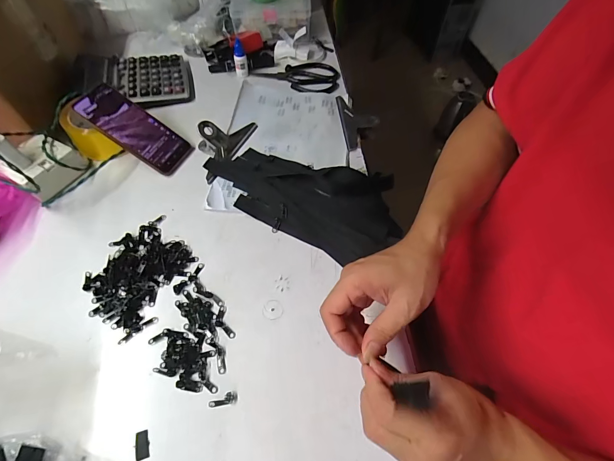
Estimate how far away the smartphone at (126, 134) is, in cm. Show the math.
Edges: (85, 94), (181, 164)
Physical span across the line of sight ~ 19.0 cm
Span in pixels = sqrt((181 - 85)**2 + (164 - 94)**2) = 119 px
Focal length ~ 320 px
Distance = focal length * physical span / span in pixels = 320 * 19.0 / 119 = 51.1 cm
